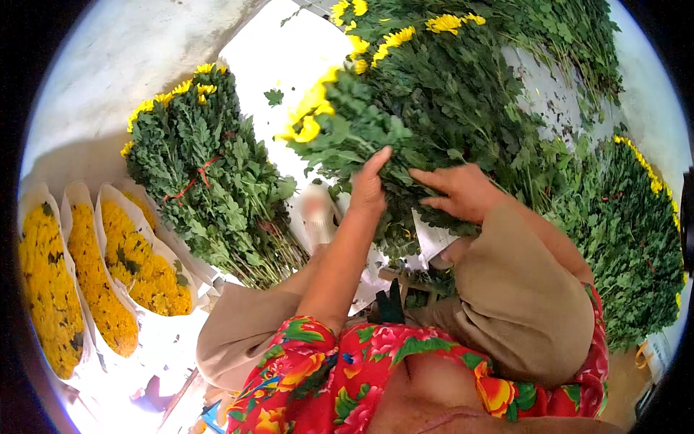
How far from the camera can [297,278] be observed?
490 mm

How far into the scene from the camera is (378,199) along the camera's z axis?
0.373 m

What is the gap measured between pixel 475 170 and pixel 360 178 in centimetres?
19.4

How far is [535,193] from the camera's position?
0.475 m

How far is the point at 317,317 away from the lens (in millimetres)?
353

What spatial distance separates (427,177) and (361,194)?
114 millimetres

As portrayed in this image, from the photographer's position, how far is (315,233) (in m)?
0.589

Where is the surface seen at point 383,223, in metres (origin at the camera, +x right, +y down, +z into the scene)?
(0.066, 0.002, 0.603)

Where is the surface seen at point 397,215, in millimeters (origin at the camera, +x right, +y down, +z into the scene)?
(102, -20, 593)

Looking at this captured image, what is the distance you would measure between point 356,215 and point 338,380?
25.4cm

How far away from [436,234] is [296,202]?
1.274 ft

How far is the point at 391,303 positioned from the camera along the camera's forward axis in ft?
2.184

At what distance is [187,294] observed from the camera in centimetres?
58.5

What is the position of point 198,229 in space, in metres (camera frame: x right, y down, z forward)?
(-0.474, 0.019, 0.533)

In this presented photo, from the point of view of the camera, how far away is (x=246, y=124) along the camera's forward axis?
0.567 m

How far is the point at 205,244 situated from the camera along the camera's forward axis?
1.923ft
